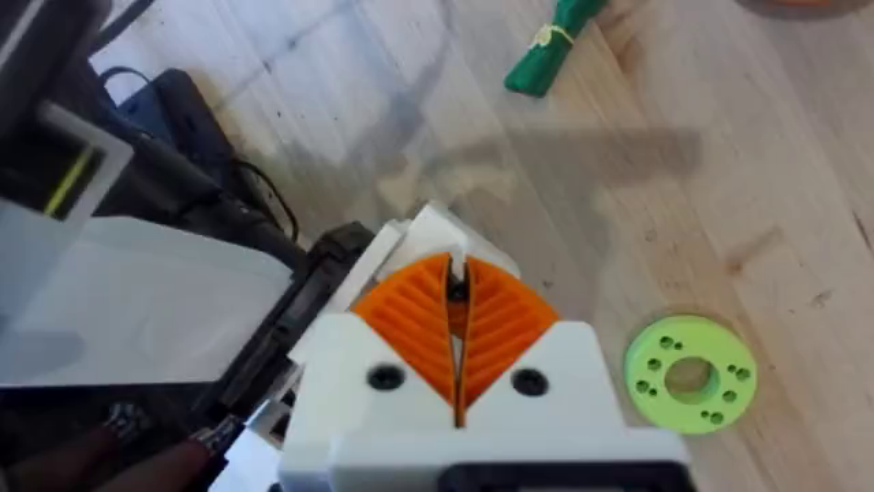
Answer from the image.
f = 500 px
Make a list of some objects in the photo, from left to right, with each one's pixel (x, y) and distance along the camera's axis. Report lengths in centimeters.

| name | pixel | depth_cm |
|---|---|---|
| green cloth bundle | [536, 73] | 34.2 |
| lime green plastic ring | [731, 387] | 35.9 |

